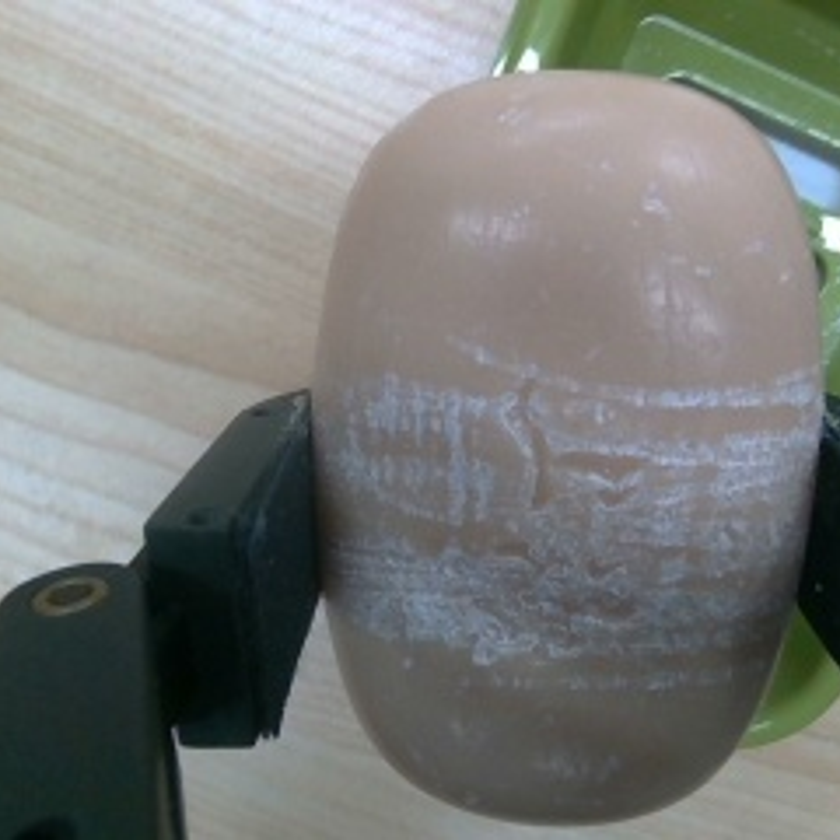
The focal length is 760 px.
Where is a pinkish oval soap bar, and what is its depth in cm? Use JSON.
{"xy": [565, 390], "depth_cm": 6.2}
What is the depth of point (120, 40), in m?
0.135
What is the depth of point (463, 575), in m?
0.070
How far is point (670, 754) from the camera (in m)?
0.078
